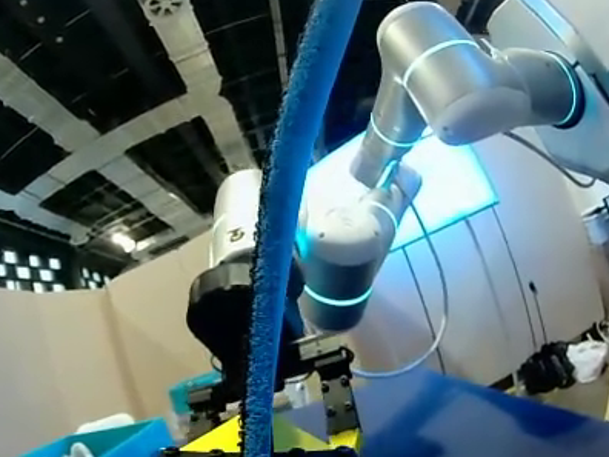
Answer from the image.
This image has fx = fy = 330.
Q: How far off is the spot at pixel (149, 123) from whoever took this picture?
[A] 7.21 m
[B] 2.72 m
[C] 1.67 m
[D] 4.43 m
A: [D]
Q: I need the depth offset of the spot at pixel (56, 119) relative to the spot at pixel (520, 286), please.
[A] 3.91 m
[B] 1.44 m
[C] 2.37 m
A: [B]
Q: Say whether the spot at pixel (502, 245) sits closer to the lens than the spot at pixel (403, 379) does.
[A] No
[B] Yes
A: [A]
